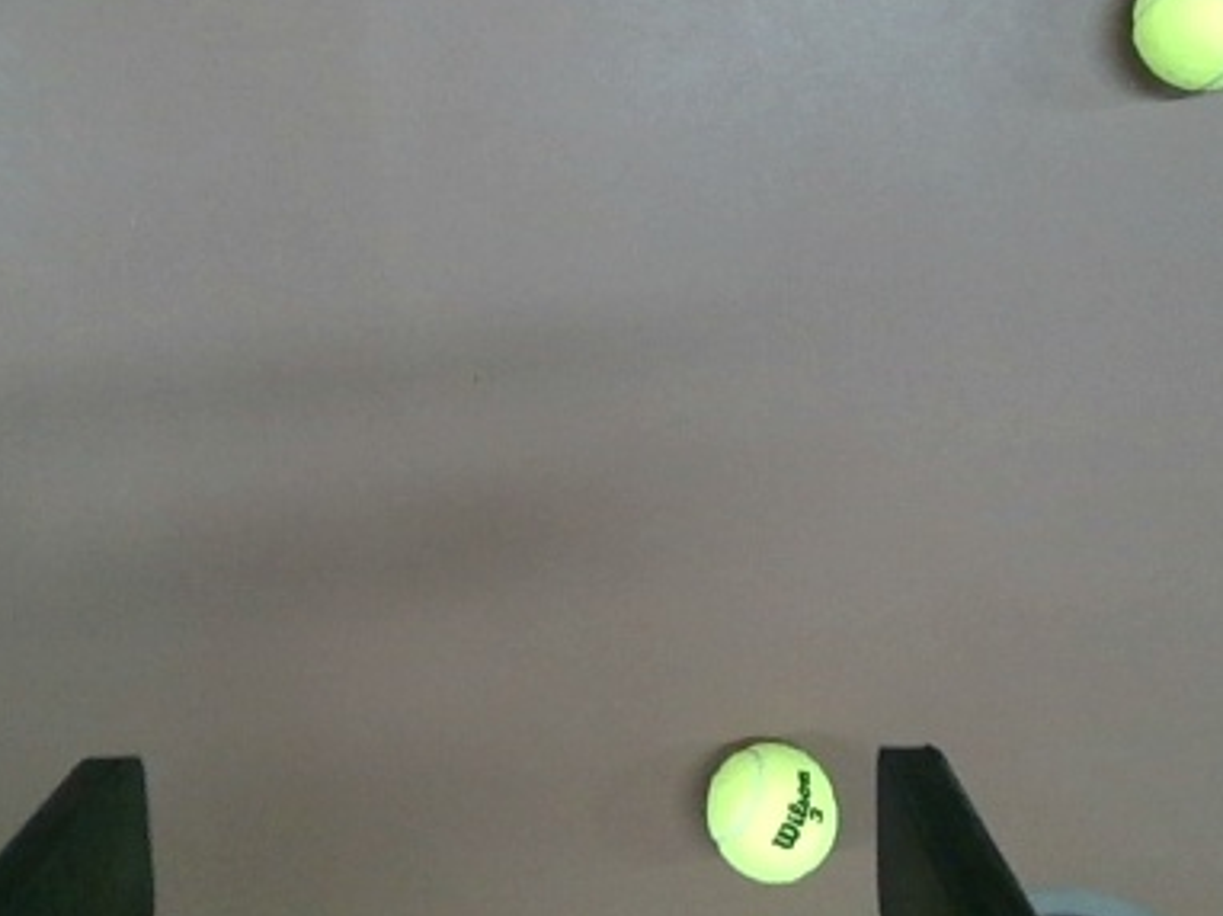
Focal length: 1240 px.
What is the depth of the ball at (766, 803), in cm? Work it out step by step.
Actual size ~ 6.7 cm
Edge pixels: (733, 754), (809, 868)
Size in the image = sqrt((809 - 733)**2 + (868 - 754)**2) = 137 px
Depth = focal length * actual size / size in the image = 1240 * 6.7 / 137 = 60.6 cm
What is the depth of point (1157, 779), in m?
0.674
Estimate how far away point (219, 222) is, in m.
0.654
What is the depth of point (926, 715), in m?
0.675
